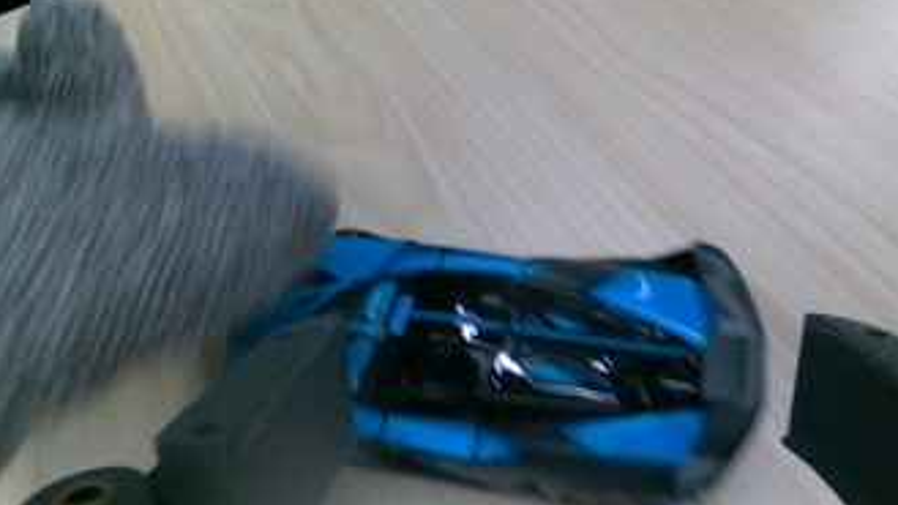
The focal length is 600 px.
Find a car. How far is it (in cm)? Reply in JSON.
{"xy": [555, 375], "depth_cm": 14.6}
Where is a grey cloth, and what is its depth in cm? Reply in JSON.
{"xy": [140, 227], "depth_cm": 12.9}
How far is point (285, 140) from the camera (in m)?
0.25
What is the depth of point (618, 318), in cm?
15.2
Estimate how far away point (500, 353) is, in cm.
14.9
